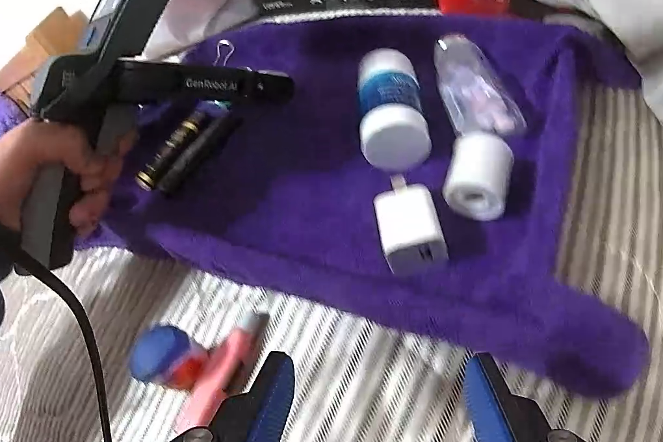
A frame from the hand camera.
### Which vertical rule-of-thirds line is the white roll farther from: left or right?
left

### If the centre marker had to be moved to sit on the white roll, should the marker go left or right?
right

